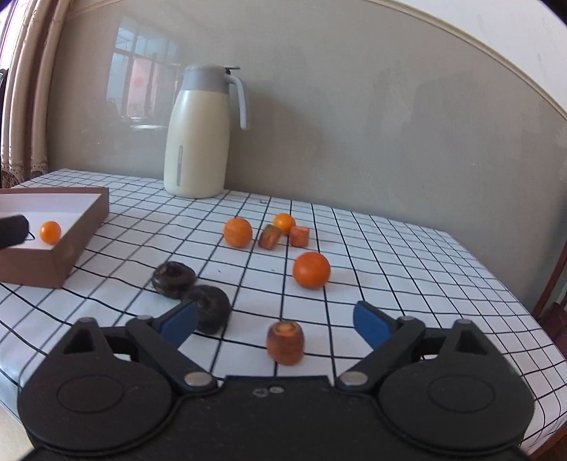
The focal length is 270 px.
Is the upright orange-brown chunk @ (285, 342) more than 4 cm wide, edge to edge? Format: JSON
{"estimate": false}
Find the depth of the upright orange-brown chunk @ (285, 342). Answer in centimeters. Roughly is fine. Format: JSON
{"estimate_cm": 19}
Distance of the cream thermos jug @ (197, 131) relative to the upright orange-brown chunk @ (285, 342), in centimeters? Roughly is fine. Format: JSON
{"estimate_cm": 43}
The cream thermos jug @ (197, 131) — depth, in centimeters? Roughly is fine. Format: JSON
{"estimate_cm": 46}
